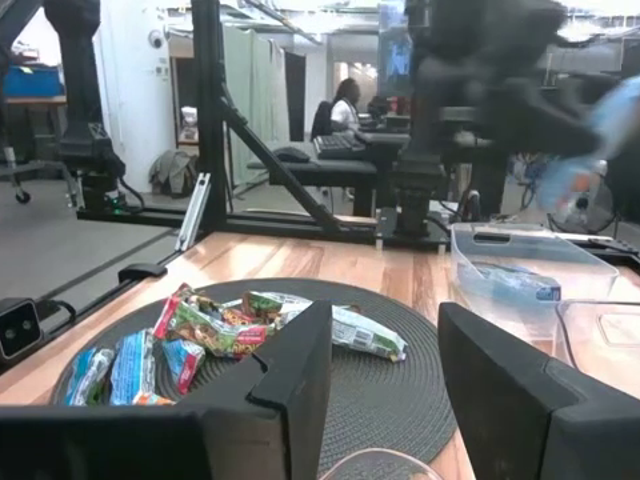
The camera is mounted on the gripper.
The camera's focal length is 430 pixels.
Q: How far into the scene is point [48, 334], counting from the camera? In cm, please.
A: 45.6
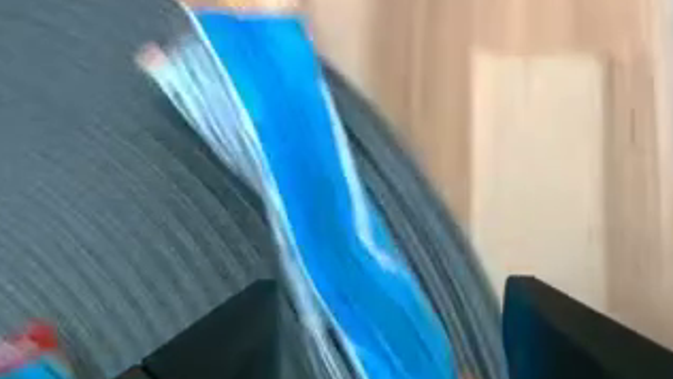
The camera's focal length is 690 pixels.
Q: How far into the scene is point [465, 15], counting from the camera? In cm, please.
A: 18.1
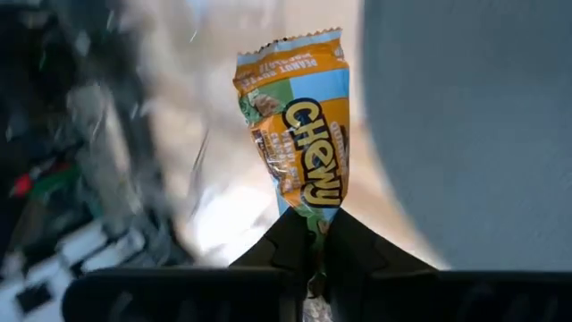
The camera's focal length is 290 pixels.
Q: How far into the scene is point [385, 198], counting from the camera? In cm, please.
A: 20.6
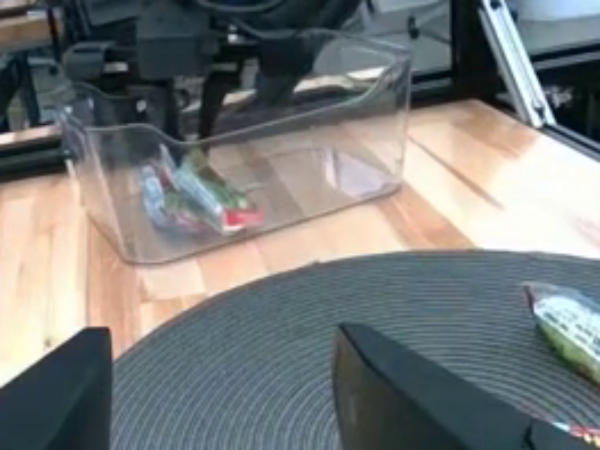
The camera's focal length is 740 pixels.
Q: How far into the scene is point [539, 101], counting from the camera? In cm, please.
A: 72.5
